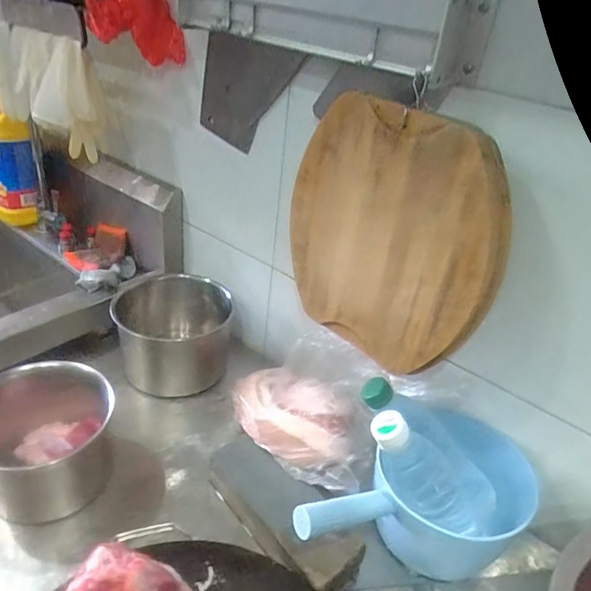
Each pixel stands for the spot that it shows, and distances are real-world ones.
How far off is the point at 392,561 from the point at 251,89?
0.57 metres

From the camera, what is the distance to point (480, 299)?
1.474 ft

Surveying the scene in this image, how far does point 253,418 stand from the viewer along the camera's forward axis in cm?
59.2

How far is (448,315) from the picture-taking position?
0.47m

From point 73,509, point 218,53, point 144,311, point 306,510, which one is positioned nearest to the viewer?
point 306,510

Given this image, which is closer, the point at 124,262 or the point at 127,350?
the point at 127,350

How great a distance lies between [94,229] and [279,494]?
61.8 centimetres

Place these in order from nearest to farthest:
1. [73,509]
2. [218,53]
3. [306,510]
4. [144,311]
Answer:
[306,510] → [73,509] → [218,53] → [144,311]

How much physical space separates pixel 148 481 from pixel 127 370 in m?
0.17

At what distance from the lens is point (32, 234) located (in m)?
0.97

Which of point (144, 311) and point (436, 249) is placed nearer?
point (436, 249)

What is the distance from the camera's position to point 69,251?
2.909 feet

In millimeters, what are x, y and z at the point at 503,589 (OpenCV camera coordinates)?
(228, 321, 534)

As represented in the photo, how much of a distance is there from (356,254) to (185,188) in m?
0.51

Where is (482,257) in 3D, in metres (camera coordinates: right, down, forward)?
(0.164, -0.034, 0.430)

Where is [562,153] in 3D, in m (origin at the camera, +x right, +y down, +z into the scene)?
(0.247, -0.131, 0.452)

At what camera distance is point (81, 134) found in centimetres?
81.1

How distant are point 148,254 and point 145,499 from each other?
575 millimetres

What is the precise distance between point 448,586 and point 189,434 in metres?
0.36

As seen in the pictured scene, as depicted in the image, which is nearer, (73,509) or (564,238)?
(564,238)

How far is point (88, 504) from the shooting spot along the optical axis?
56.6cm

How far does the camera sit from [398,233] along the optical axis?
48.9 centimetres

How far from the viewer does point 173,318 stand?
2.690 feet
